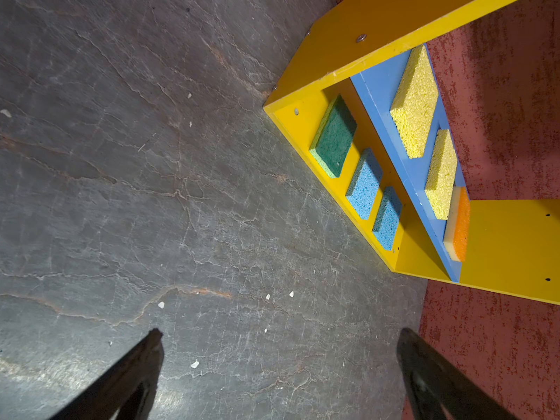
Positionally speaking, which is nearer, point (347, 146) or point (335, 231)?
point (347, 146)

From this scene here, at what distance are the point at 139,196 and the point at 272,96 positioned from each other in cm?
21.2

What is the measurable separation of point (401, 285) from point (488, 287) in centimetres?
21.6

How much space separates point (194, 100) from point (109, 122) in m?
0.088

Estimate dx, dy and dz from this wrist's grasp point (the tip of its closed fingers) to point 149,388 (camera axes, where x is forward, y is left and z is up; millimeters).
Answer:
(-9, 46, -10)

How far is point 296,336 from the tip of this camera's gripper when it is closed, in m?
0.318

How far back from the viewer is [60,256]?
0.629 feet

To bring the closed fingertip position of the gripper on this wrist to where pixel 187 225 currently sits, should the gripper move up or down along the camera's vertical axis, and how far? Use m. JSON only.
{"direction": "up", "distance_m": 0.035}

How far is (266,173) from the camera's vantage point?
33.6 centimetres

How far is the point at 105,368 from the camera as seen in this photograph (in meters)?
0.212

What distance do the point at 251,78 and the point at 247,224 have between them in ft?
0.600

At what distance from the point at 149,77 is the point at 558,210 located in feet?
2.368

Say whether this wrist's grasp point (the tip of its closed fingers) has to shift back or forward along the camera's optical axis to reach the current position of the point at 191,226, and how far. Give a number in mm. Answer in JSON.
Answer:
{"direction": "forward", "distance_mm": 170}

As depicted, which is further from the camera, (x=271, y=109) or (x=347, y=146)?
(x=347, y=146)

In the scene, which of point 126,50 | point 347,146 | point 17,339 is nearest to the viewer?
point 17,339

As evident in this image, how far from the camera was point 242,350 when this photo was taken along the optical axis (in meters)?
0.310

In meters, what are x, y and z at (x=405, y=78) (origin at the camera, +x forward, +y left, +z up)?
(0.290, -0.155, 0.152)

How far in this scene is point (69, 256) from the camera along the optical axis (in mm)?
195

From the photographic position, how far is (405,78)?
0.952 ft

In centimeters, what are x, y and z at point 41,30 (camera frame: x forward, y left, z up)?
(18.4, 18.7, 13.1)

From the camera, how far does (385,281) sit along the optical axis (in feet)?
1.956

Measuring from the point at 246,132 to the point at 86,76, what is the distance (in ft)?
0.540

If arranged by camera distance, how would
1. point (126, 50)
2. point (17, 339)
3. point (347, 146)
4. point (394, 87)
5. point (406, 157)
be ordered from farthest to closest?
point (347, 146) > point (406, 157) > point (394, 87) > point (126, 50) > point (17, 339)

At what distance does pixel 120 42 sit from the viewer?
218mm

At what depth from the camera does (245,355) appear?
313 millimetres

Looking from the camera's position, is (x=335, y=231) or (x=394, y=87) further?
(x=335, y=231)

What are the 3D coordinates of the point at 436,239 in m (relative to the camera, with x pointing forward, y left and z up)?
(0.408, -0.271, -0.048)
